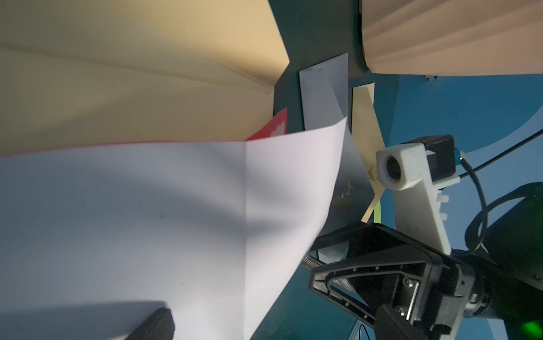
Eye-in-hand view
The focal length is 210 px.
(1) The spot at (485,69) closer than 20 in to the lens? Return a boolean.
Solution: True
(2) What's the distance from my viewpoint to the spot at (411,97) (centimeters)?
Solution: 60.6
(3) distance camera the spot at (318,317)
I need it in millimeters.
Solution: 274
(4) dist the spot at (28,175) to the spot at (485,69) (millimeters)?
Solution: 338
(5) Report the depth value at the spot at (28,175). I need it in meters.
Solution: 0.055
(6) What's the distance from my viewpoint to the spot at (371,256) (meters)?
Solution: 0.146
